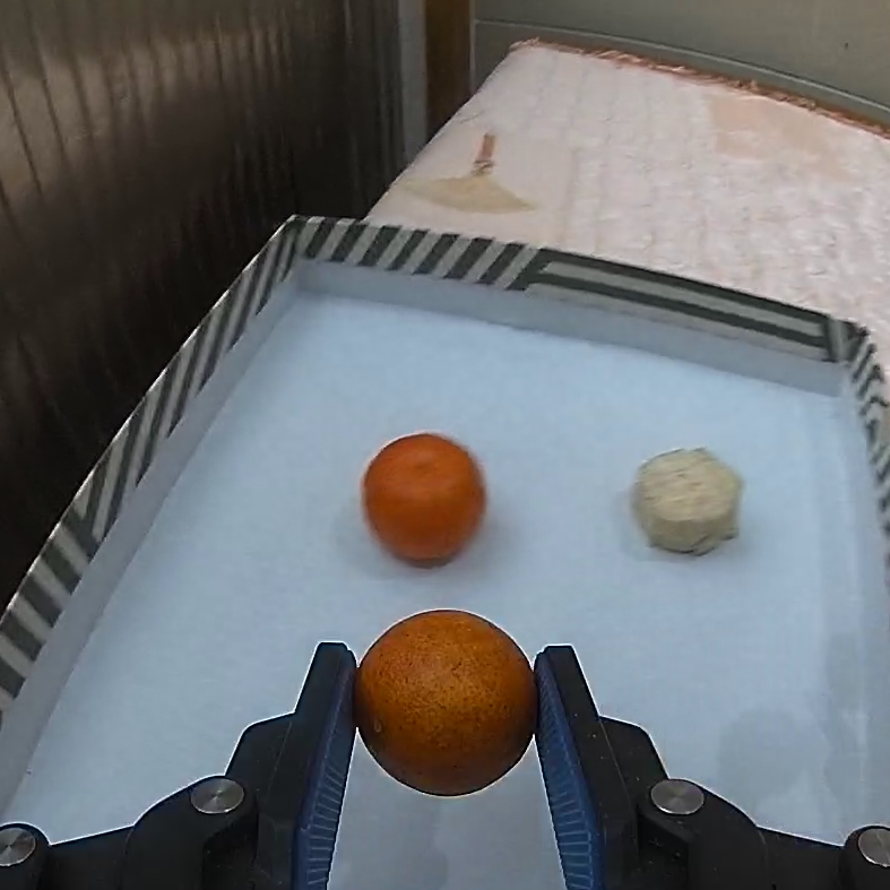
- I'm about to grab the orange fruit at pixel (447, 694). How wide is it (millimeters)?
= 31
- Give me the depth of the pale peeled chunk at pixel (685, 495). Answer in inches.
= 7.4
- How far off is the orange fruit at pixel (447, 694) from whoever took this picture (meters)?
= 0.106
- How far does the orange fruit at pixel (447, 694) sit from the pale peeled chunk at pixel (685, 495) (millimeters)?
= 112
